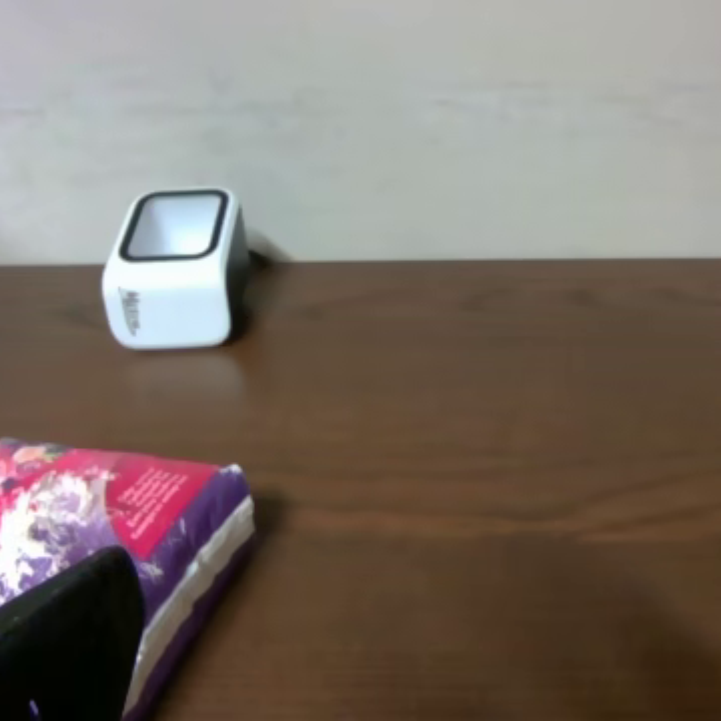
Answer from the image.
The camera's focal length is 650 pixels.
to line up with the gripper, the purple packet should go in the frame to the right.
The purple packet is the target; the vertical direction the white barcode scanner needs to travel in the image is down.
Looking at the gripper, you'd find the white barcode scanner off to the left in this shot.
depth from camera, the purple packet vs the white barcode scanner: closer
